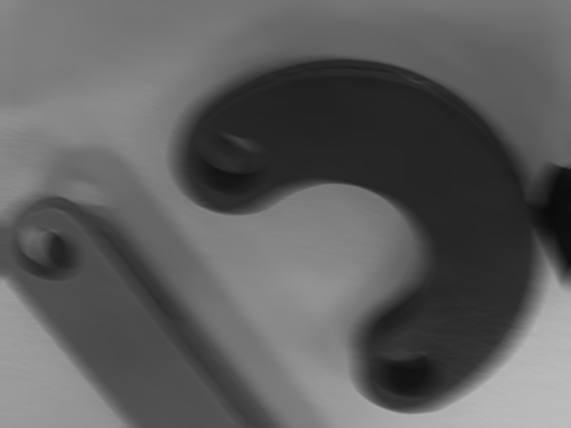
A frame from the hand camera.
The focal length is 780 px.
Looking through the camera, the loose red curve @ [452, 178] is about thirteen centimetres away.
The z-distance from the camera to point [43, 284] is thirteen centimetres.
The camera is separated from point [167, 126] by thirteen centimetres.
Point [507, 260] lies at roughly fourteen centimetres from the camera.
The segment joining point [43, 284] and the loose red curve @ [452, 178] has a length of seven centimetres.
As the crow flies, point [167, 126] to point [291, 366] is five centimetres.
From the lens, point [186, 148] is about thirteen centimetres away.
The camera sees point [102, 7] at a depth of twelve centimetres.
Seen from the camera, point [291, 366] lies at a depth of fifteen centimetres.
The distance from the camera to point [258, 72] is thirteen centimetres.
